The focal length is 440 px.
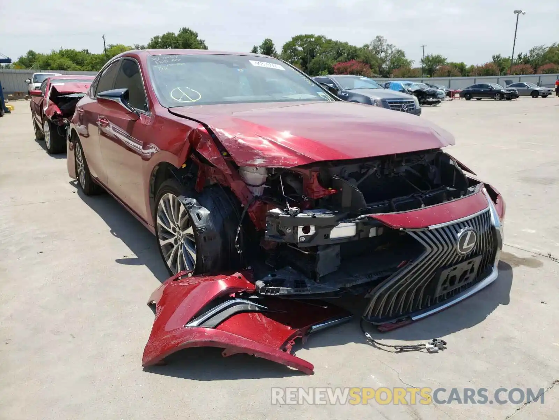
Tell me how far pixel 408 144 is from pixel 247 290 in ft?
4.49

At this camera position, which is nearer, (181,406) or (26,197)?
(181,406)

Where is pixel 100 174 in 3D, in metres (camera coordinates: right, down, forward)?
(-1.97, -0.39, 4.84)

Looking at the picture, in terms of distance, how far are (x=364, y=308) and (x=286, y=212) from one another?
936mm

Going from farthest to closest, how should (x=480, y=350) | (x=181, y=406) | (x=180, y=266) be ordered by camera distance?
(x=180, y=266) > (x=480, y=350) > (x=181, y=406)

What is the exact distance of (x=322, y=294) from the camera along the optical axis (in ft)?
8.22

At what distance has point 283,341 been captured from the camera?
2.41 metres

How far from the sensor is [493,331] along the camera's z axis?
2.72m

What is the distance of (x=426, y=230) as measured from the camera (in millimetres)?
2500

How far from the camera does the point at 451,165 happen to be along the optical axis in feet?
10.7

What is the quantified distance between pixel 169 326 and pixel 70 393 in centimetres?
57

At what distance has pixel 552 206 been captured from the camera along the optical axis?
5156mm

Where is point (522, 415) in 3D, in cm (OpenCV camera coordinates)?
(112, 95, 203)

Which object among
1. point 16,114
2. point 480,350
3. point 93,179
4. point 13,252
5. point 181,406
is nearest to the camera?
point 181,406

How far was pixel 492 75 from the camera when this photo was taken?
209 feet

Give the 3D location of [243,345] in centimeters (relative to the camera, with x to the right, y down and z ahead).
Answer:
(-18, 70, 227)

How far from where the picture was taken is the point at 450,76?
68.8 metres

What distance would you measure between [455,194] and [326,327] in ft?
4.50

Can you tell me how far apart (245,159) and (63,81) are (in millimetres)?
8724

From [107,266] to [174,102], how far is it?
1501 millimetres

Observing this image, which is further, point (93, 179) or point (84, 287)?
point (93, 179)

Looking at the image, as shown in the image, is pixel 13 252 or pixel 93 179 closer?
pixel 13 252

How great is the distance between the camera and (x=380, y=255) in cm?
283
